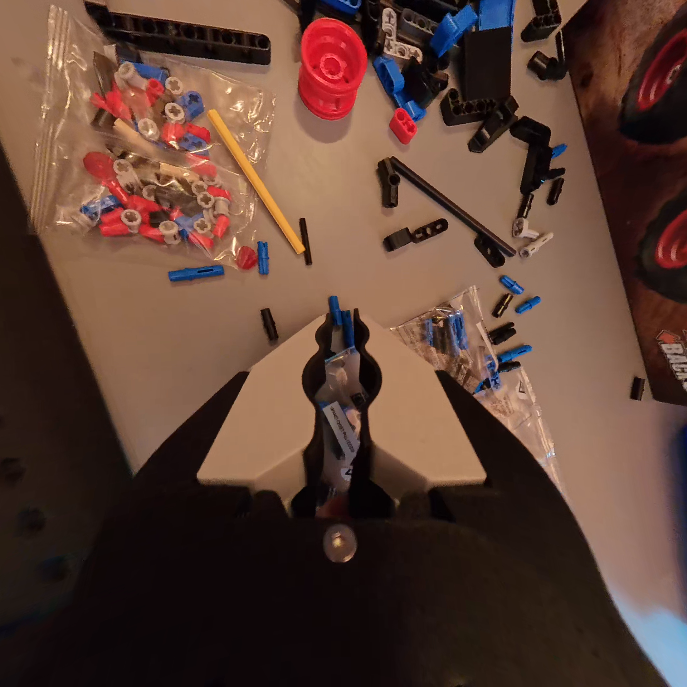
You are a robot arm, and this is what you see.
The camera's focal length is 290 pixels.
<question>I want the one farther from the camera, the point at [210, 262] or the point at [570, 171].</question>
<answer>The point at [570, 171] is the more distant one.</answer>
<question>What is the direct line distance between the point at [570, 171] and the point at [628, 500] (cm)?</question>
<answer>23.9 centimetres</answer>
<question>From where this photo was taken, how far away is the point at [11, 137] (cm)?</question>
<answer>Depth: 12.1 centimetres.</answer>
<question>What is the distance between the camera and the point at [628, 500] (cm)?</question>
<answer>About 21.3 centimetres.</answer>
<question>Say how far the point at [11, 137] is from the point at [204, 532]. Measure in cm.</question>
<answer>Approximately 18.0 centimetres.</answer>
